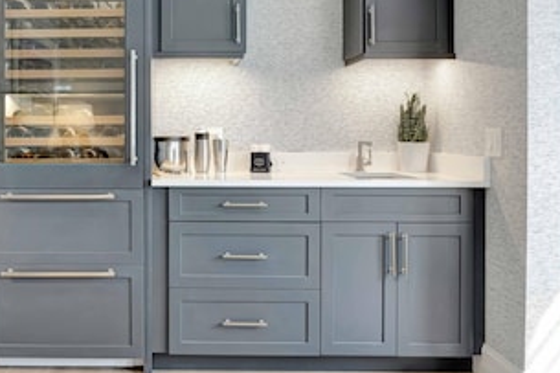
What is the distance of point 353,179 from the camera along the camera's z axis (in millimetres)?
3118

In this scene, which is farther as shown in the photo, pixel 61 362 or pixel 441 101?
pixel 441 101

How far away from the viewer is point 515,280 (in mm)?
2934

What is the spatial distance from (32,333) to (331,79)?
2071mm

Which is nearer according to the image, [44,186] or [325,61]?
[44,186]

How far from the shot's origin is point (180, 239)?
300 centimetres

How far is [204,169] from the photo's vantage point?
3337 mm

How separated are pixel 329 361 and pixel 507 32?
5.52ft

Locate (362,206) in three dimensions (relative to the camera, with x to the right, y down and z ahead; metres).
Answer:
(0.37, 0.09, 3.09)

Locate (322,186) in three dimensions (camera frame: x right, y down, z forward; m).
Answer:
(0.18, 0.00, 3.04)

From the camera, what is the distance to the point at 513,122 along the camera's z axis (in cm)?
289

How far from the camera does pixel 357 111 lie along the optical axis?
12.1 ft

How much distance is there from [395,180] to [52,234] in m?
1.61

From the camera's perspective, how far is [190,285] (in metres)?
3.02

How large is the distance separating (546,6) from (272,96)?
4.63ft

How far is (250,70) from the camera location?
11.7 ft

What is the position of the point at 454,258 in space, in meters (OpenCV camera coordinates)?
(0.78, 0.32, 3.18)

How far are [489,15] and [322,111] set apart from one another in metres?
1.00

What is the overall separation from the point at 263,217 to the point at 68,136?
99 cm

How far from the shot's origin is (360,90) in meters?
3.68

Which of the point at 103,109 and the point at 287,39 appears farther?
the point at 287,39
